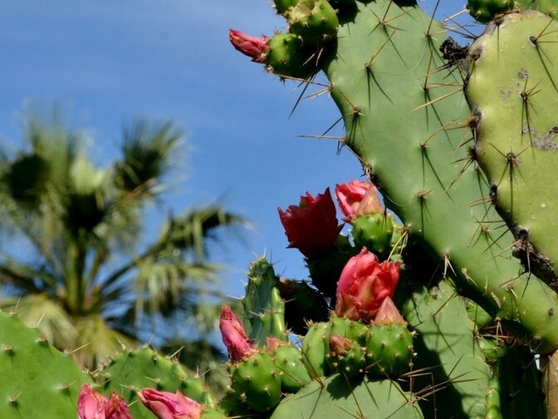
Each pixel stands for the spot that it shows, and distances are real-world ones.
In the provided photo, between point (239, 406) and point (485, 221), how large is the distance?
1.80 feet

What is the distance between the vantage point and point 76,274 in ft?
25.4

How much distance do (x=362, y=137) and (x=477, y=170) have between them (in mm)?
239

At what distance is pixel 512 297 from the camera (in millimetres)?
1958

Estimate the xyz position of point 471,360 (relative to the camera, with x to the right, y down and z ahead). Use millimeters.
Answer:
(371, 291, 2174)

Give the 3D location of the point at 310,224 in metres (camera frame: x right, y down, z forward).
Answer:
(0.06, 0.03, 2.27)

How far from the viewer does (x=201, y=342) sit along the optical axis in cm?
742

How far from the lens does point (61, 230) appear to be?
7.98m

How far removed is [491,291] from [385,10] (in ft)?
1.90

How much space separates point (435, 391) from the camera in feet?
6.69

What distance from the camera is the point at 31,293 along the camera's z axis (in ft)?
25.4

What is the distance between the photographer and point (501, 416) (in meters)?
1.84

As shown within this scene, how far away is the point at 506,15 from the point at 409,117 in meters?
0.27

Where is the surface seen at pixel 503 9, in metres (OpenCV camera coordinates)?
(0.44, -0.39, 2.18)

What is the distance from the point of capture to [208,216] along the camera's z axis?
27.3ft

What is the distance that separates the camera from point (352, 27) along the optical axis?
214cm

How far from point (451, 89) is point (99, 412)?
898 millimetres

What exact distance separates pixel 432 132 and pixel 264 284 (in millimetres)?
480

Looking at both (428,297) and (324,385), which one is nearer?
(324,385)
